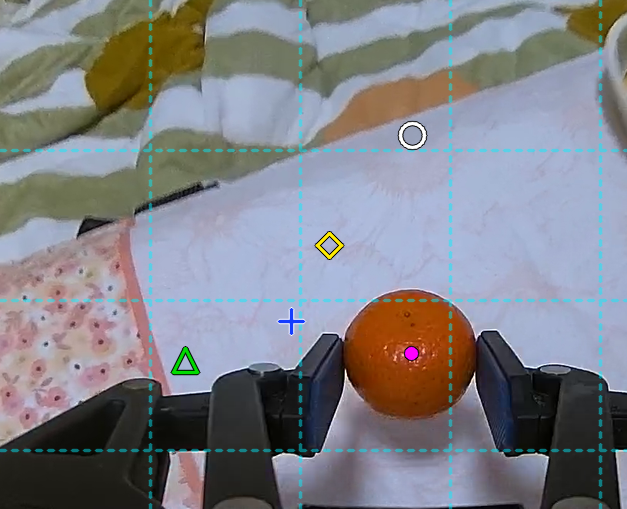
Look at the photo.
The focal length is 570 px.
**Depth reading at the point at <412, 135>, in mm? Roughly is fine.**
307 mm

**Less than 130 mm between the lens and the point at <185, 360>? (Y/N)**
N

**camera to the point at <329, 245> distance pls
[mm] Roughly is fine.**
259 mm

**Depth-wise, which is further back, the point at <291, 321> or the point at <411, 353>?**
the point at <291, 321>

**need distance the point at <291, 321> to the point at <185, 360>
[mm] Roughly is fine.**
48 mm

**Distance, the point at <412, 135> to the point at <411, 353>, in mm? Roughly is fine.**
190 mm

